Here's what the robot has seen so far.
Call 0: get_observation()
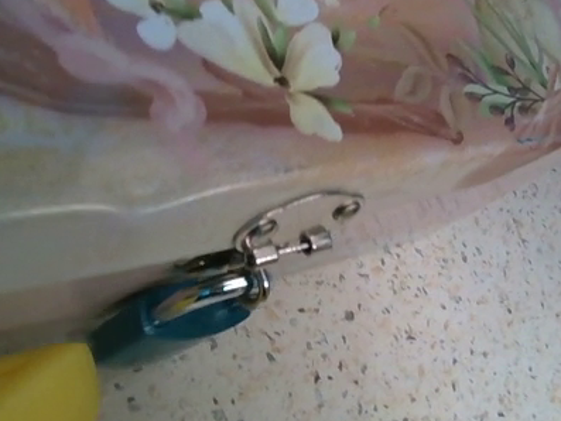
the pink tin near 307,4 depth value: 9 cm
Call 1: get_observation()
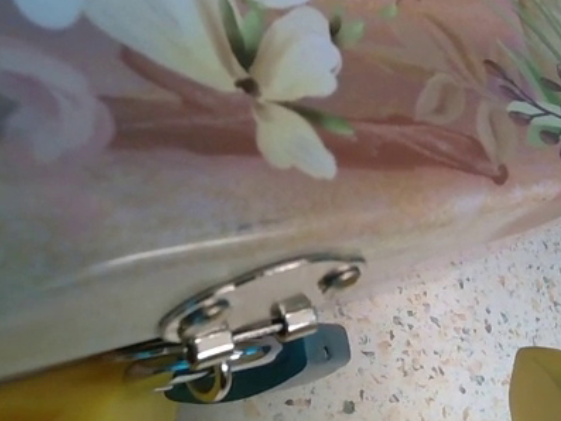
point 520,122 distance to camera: 8 cm
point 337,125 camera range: 6 cm
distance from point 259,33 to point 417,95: 2 cm
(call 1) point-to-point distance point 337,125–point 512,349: 15 cm
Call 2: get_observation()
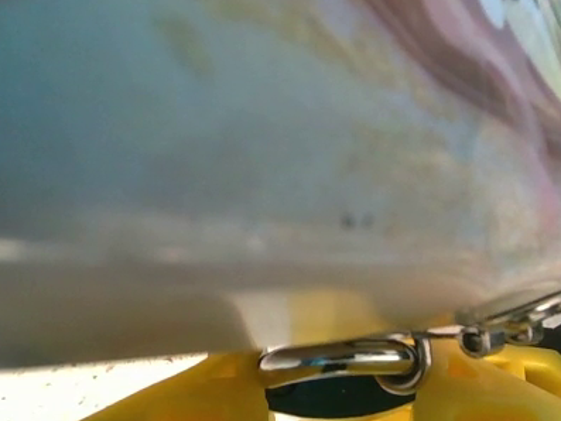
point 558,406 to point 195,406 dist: 5 cm
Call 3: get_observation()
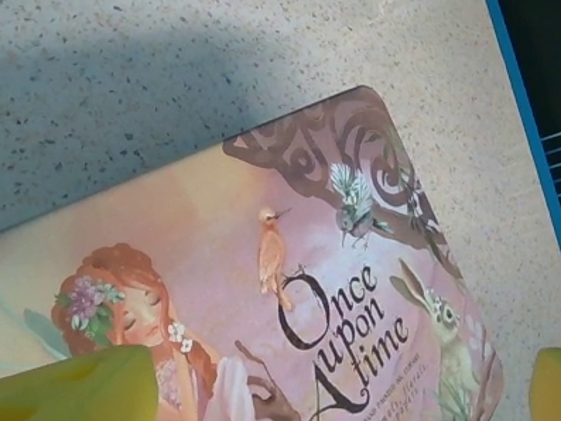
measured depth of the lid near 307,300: 21 cm
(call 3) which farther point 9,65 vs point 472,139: Point 472,139
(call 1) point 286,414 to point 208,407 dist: 2 cm
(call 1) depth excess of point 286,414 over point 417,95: 6 cm
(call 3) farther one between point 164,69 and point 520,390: Point 520,390
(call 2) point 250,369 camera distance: 8 cm
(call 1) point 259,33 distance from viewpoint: 6 cm
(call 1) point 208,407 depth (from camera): 13 cm
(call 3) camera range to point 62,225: 15 cm
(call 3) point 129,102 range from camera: 28 cm
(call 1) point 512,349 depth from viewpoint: 18 cm
